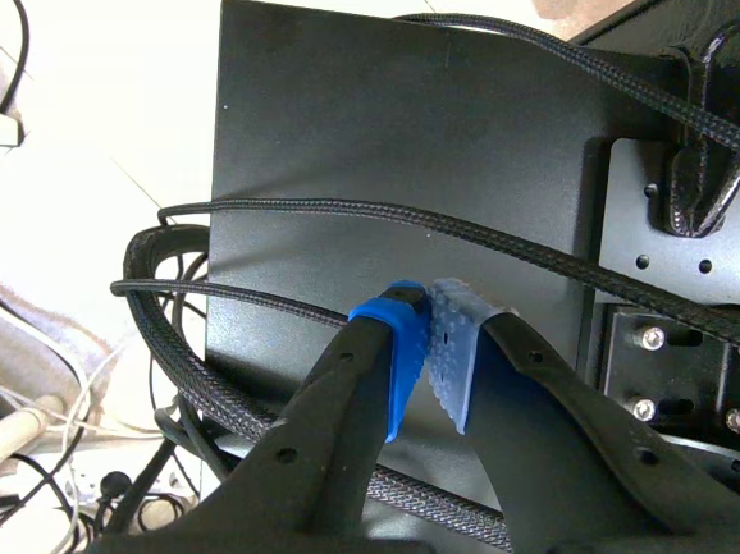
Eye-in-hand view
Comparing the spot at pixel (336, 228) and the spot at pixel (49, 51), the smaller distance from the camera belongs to the spot at pixel (336, 228).
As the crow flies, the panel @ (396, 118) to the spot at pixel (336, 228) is 5.1 cm.
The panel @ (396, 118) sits 20.3 cm from the camera.
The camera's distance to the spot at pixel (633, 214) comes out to 19.9 cm.
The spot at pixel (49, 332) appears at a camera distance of 78.1 cm.
